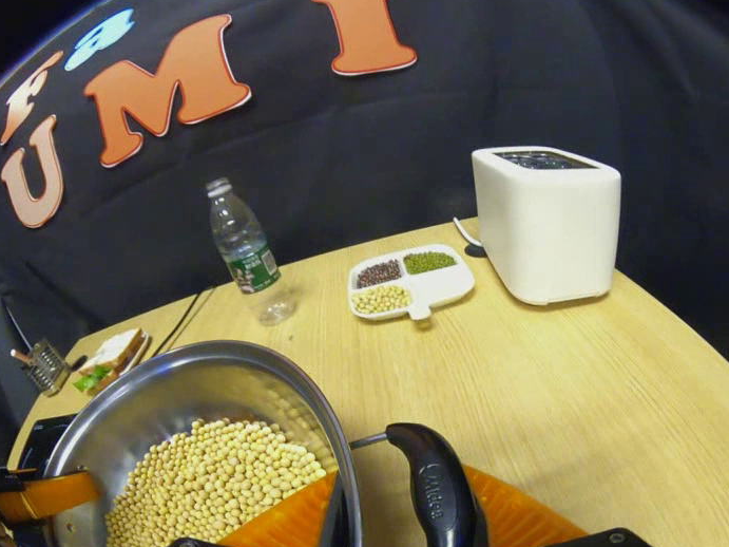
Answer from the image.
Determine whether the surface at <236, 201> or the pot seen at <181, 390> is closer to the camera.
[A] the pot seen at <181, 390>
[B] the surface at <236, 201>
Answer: [A] the pot seen at <181, 390>
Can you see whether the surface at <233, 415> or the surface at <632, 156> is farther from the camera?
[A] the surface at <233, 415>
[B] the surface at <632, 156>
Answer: [B] the surface at <632, 156>
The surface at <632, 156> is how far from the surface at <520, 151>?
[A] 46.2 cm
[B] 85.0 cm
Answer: [A] 46.2 cm
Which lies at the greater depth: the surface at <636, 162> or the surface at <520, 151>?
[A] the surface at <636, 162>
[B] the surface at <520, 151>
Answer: [A] the surface at <636, 162>
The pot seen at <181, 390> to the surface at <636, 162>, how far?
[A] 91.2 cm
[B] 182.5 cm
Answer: [A] 91.2 cm
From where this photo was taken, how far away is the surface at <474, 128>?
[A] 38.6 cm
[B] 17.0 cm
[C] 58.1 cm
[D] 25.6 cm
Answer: [C] 58.1 cm
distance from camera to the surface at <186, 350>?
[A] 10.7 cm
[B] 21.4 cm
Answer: [B] 21.4 cm
